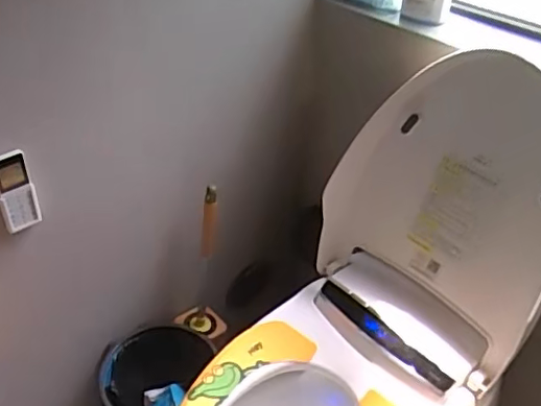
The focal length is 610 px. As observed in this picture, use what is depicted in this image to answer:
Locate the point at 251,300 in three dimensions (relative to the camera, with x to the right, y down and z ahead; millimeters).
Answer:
(-52, 250, 1593)

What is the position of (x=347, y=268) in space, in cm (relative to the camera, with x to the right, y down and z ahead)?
(14.5, 12.5, 119.7)

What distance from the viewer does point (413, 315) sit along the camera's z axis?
3.681ft

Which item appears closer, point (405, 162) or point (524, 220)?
point (524, 220)

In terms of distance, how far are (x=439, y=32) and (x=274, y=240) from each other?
71.6 centimetres

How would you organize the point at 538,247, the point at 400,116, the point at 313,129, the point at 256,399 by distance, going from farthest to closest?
the point at 313,129, the point at 256,399, the point at 400,116, the point at 538,247

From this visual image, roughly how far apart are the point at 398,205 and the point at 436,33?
30.7cm

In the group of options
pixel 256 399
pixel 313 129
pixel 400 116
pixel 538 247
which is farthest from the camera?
pixel 313 129

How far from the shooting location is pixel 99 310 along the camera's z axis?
1.278 metres

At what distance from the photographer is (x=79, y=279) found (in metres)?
1.227

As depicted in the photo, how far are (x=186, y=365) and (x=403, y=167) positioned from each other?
0.632 meters

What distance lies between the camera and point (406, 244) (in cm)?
112.6

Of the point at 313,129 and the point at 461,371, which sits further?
the point at 313,129

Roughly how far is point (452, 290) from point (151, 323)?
619mm

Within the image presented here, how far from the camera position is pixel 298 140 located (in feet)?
5.102

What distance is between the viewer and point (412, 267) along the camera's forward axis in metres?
1.120

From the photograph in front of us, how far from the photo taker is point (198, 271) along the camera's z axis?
4.308 ft

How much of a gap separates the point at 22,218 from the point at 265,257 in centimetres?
74.7

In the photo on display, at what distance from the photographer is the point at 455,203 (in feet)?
3.498

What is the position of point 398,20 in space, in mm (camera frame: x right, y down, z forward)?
(228, -329, 1106)

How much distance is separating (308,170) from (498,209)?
0.623 m

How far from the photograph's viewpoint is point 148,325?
1.314 m

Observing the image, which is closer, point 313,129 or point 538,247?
point 538,247
